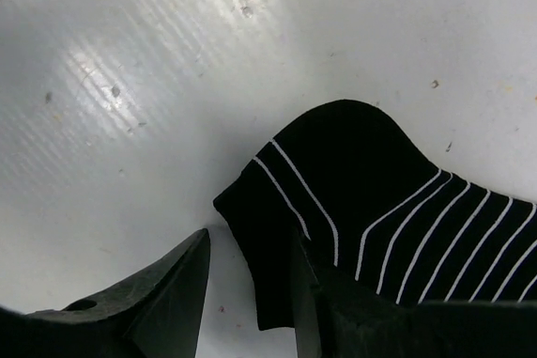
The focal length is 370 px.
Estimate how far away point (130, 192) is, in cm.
14.4
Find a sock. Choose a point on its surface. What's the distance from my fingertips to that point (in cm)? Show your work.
Where the fingertips would meet: at (248, 238), depth ≈ 14.9 cm
Sock: at (419, 234), depth ≈ 15.0 cm
Ahead = object depth − fingertip depth = 15.0 − 14.9 = 0.1 cm
Right of the fingertips ≈ 7.0 cm
Down from the fingertips ≈ -0.1 cm
Total distance = √(ahead² + right² + down²) = √(0.1² + 7.0² + (-0.1)²) = 7.0 cm
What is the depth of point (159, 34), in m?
0.127
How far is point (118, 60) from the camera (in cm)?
12.9
